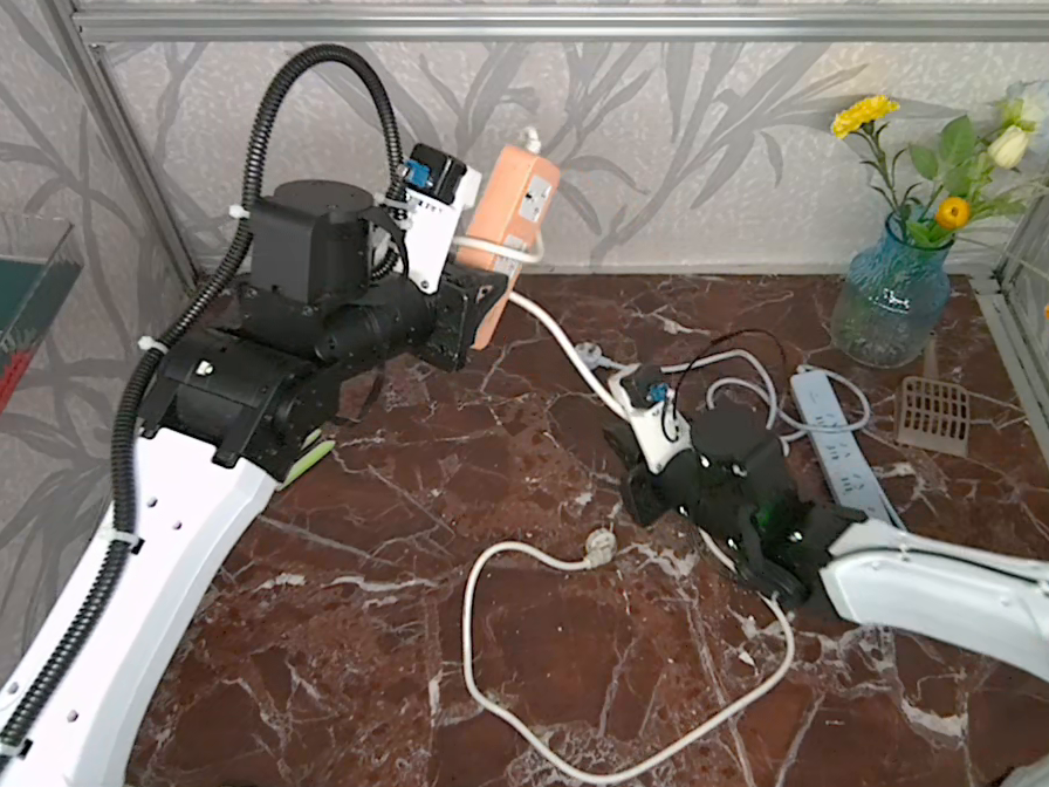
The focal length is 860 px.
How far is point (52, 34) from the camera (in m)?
0.94
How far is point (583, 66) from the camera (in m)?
1.03
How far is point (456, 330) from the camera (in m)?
0.59
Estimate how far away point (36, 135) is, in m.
0.93
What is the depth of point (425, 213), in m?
0.57
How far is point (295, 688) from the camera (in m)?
0.87
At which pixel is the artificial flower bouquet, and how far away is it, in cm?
(938, 192), 102.3 cm
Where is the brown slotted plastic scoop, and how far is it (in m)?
(933, 412), 1.051 m
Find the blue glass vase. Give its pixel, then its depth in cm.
(890, 303), 104.8 cm
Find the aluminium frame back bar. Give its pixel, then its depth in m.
(441, 24), 1.368 m
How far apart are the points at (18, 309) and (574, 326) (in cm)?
66.0
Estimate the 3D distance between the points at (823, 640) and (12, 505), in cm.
85.1
